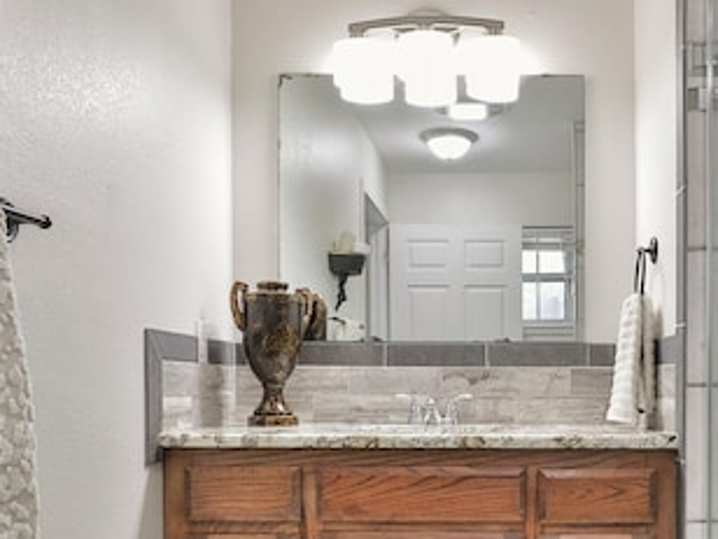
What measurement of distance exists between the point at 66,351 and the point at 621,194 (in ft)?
5.46

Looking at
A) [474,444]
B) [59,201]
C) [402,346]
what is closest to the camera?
[59,201]

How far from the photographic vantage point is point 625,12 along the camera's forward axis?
2.59m

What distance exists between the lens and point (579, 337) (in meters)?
2.53

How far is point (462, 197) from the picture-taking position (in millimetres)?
2643

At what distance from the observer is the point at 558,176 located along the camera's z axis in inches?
102

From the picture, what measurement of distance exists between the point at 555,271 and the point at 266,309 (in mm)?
861

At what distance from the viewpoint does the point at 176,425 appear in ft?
7.00

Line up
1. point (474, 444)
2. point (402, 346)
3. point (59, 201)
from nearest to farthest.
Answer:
point (59, 201) < point (474, 444) < point (402, 346)

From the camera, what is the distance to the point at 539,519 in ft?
6.31

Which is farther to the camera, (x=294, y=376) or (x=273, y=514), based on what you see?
(x=294, y=376)

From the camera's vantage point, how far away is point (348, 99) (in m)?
2.69

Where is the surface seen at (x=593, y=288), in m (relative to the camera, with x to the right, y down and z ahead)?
(0.71, 0.05, 2.55)

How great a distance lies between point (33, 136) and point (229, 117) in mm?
1260

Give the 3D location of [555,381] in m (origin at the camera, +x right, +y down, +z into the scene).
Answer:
(0.59, 0.33, 2.51)

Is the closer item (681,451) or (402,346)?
(681,451)

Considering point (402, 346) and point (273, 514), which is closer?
point (273, 514)

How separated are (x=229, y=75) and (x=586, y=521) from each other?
1688 mm

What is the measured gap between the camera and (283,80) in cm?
274

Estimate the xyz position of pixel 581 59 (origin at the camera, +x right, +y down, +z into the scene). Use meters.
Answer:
(0.68, -0.63, 2.61)

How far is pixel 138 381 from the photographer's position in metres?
1.90

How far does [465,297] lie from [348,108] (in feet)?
2.22

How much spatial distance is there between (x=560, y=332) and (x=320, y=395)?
2.45ft
